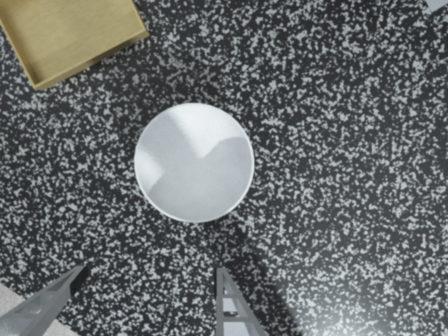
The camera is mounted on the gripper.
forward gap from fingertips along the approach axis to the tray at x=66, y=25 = 34 centimeters
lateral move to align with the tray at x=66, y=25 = left by 19 centimeters
